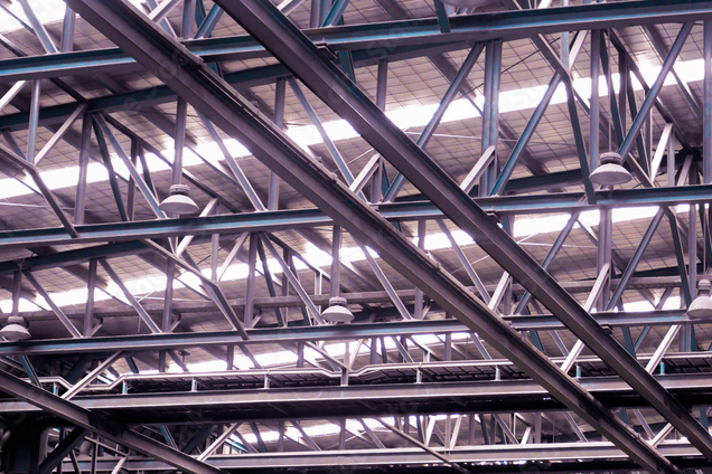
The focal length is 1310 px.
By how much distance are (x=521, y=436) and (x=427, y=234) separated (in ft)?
40.2

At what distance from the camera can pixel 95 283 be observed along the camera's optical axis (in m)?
26.3

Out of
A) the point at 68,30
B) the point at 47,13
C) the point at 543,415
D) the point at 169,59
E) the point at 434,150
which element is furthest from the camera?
the point at 543,415

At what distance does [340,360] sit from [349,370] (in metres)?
2.29

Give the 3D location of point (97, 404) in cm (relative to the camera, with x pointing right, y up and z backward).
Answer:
(-530, -345, -2710)

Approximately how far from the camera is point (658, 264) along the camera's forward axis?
27956 mm

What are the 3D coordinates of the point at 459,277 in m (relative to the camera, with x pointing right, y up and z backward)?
(2.24, -0.88, -28.14)

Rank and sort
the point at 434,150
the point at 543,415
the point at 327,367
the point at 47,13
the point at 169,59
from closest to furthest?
the point at 169,59 → the point at 47,13 → the point at 434,150 → the point at 327,367 → the point at 543,415

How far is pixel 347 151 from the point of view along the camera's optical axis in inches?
912

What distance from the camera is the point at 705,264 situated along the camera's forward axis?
21871 mm

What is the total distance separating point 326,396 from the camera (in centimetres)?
2567

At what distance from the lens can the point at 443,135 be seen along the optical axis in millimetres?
22918

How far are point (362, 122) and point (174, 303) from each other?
15214 millimetres

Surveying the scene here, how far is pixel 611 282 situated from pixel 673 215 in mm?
5496

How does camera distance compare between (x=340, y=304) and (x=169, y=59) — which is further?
(x=340, y=304)

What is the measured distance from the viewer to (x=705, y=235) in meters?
22.1

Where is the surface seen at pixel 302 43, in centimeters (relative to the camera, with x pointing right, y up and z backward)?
(-54, 197, -1339)

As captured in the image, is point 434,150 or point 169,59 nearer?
point 169,59

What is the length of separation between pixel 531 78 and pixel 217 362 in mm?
14735

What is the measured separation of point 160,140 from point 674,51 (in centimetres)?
997

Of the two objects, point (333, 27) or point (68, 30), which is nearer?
point (333, 27)

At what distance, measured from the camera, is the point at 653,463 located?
2662 cm

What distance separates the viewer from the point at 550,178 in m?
24.2
